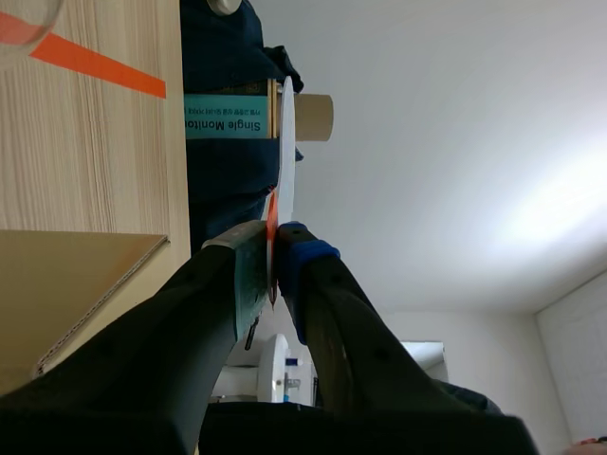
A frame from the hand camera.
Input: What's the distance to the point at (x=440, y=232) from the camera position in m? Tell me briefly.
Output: Looks like 1.65 m.
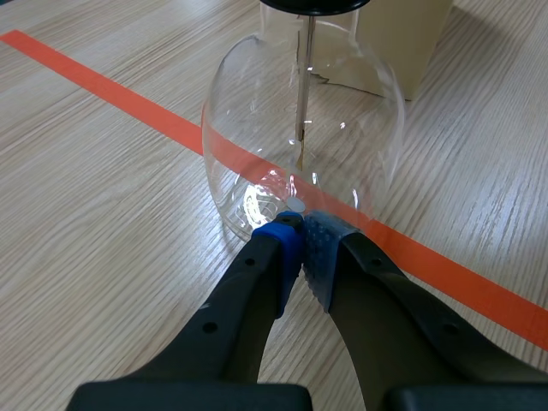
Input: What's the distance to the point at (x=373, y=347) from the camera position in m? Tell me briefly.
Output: Looks like 0.08 m.
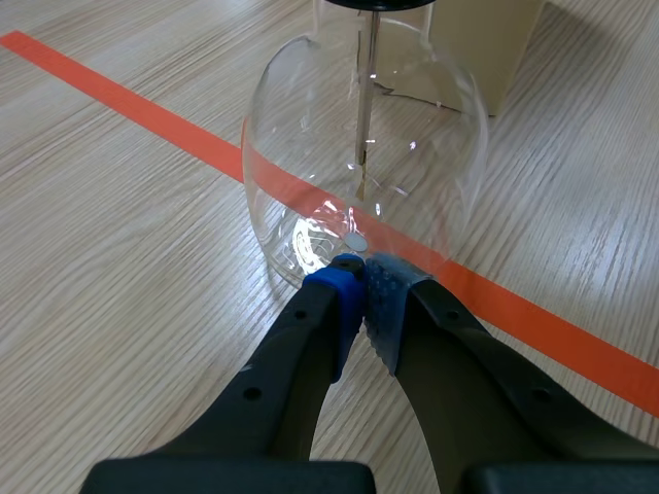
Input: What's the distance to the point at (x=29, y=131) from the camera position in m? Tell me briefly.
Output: Looks like 0.25 m.
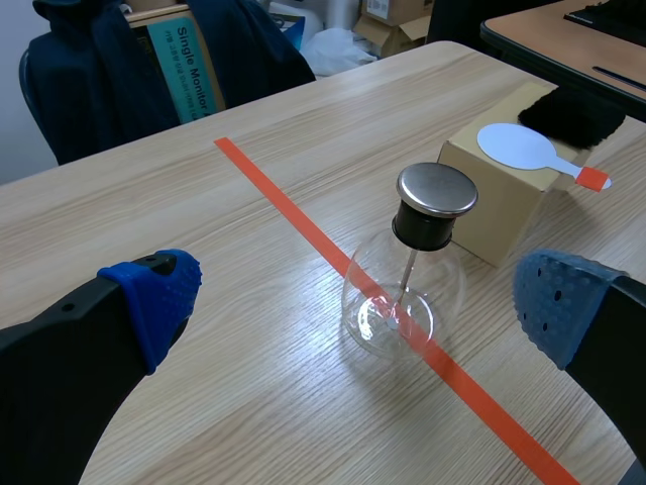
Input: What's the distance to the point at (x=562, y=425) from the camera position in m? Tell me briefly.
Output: Looks like 0.30 m.
